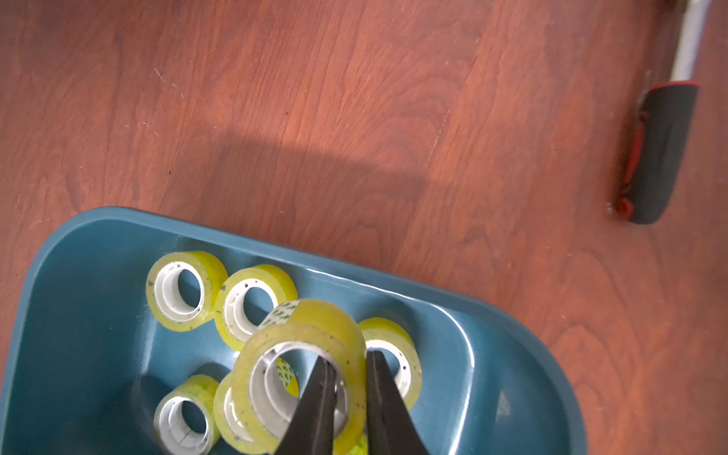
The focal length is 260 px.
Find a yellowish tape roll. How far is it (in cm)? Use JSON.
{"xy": [180, 316], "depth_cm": 16.4}
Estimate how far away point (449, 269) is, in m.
0.16
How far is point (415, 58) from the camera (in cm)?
16.4
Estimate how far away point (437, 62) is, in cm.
16.3
